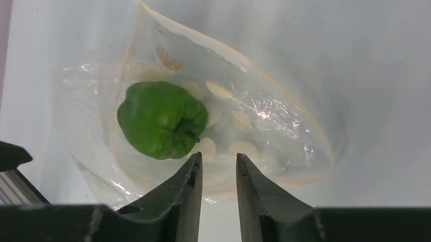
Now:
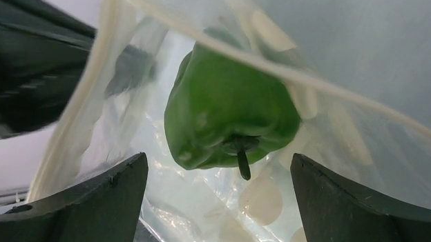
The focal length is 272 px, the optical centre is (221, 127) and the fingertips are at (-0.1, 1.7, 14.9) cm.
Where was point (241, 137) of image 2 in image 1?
[185, 121]
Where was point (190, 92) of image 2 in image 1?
[149, 107]
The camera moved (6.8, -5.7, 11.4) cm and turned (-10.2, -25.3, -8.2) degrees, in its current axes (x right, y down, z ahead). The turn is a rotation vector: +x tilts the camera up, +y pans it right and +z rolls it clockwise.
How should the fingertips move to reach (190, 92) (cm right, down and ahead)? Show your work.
In image 1: (149, 107)
Lens distortion: small
With the camera's turn undone = (149, 107) rotated by (10.2, 25.3, 8.2) degrees = (278, 56)
Parallax in x = 278 - 190 = 88 px
Pixels from centre = 278 - 221 = 57 px
Depth = (focal length × move right - pixels from centre × move ahead) / parallax = (272 × 6.8 - 57 × 11.4) / 88 = (1849.6 - 649.8) / 88 = 1199.8 / 88 = 13.6 cm
Right of the camera = (x - centre x) × depth / focal length = (190 - 221) × 13.6 / 272 = -1.5 cm
Down from the camera = (y - centre y) × depth / focal length = (92 - 127) × 13.6 / 272 = -1.8 cm
Offset = (right, down, depth) - fingertips = (-1.5, -1.8, 13.6) - (-0.1, 1.7, 14.9) = (-1.4, -3.5, -1.3) cm
Would closing now pinch that exact spot? no
